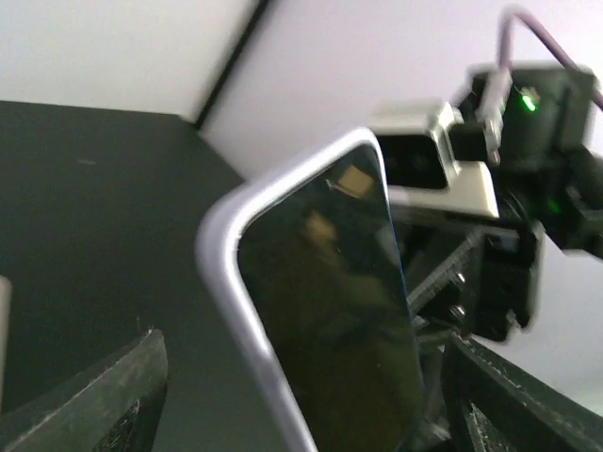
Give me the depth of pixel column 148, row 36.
About 25.4 inches.
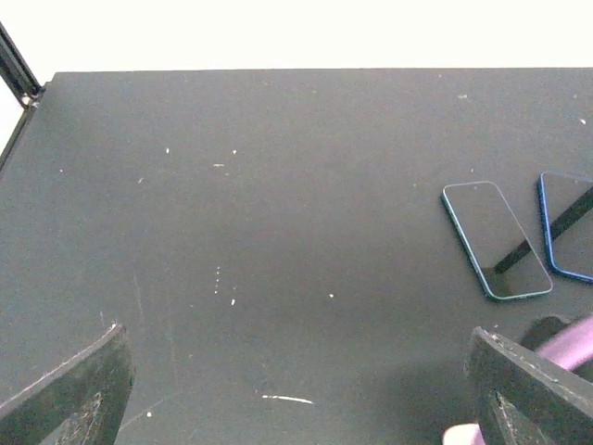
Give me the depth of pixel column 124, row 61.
About 22.3 inches.
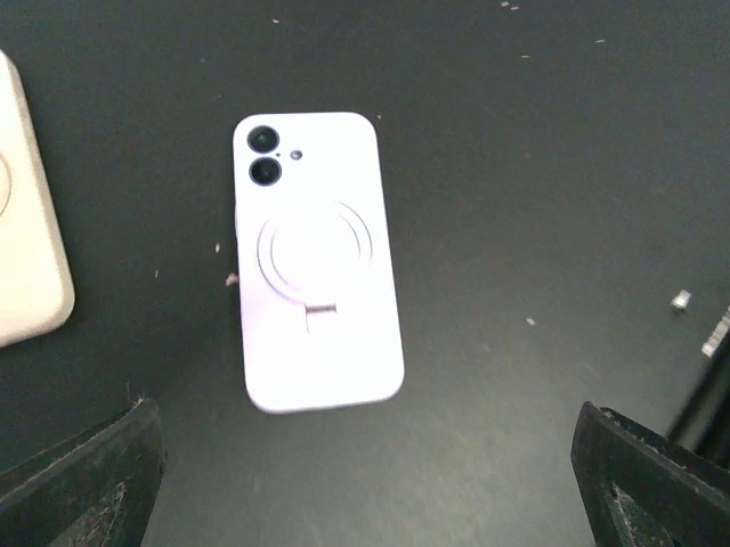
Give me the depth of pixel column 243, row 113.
About 9.6 inches.
